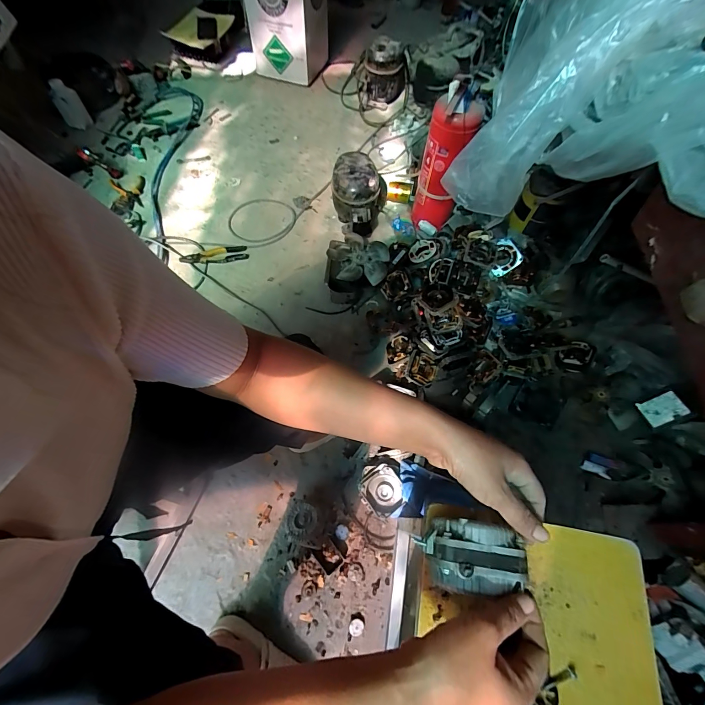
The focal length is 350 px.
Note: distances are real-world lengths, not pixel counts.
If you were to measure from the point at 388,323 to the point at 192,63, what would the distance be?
1.400 meters

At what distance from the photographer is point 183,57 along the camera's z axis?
1411mm

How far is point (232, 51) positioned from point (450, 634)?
1932 mm

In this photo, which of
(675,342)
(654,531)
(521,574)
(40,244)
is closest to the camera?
(40,244)

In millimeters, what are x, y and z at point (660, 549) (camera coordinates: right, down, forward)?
(646, 412, 726)

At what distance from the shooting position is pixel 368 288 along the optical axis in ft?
3.407

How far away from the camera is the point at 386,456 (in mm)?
782

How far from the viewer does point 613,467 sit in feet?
2.737

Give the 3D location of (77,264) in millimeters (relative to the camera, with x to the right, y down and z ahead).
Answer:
(-141, -45, 177)

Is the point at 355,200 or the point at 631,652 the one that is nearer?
the point at 631,652

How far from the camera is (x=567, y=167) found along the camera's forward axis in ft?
1.654

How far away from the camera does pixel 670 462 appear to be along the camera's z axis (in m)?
0.799

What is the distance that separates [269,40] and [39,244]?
1.576 m

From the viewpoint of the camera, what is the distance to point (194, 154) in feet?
4.144

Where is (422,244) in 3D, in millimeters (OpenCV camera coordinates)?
(197, -306, 981)

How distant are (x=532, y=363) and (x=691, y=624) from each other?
1.809 feet

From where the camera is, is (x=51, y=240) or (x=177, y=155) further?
(x=177, y=155)

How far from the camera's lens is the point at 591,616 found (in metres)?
0.358

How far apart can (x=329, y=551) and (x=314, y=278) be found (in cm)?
71.7

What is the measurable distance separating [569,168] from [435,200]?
1.915ft

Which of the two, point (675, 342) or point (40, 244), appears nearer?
point (40, 244)

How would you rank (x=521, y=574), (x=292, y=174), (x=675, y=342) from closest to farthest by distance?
(x=521, y=574)
(x=675, y=342)
(x=292, y=174)

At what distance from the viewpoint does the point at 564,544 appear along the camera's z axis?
38.6 centimetres
